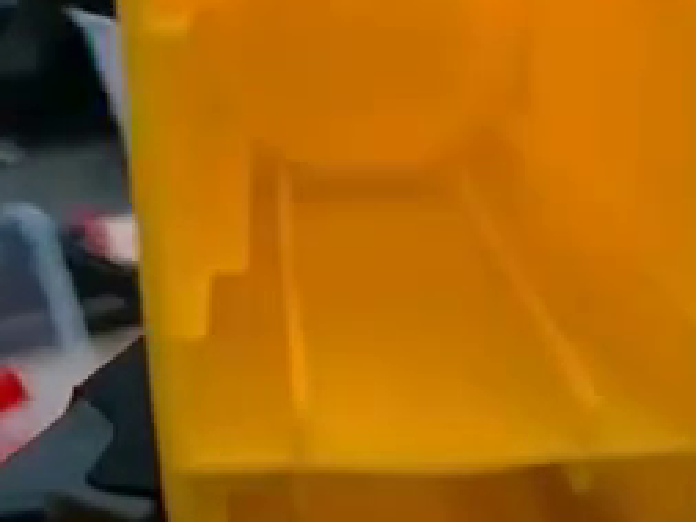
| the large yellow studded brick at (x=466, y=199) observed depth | 6.3 cm |
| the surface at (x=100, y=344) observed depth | 78.6 cm |
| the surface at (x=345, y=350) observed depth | 6.5 cm |
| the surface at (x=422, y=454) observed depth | 6.6 cm |
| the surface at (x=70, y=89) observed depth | 289.8 cm |
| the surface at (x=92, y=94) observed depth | 291.7 cm |
